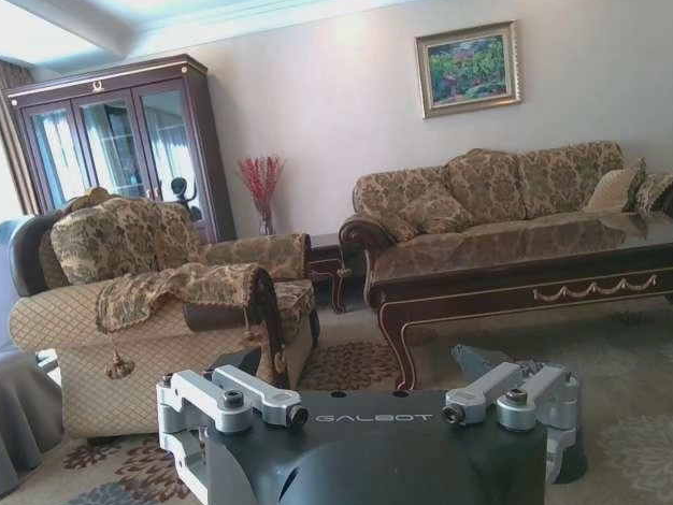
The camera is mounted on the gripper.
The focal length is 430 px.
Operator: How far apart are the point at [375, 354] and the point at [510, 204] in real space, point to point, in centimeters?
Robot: Around 178.3 cm.
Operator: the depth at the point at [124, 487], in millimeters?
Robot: The camera is 1420 mm from the point at [124, 487].
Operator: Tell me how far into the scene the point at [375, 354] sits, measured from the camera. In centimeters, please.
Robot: 224.1 cm, roughly.
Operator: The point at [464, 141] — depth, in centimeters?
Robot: Somewhere near 356.5 cm.
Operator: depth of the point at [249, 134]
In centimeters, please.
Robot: Close to 372.4 cm.
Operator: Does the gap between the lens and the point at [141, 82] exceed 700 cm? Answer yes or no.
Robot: no
